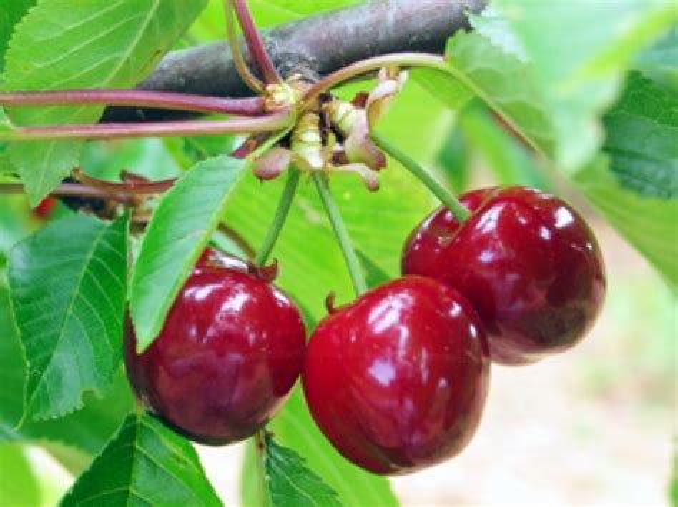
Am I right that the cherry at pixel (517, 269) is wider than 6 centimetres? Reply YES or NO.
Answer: NO
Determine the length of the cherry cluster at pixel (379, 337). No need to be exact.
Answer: About 6 centimetres
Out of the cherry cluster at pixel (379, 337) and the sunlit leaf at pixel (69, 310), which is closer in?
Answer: The cherry cluster
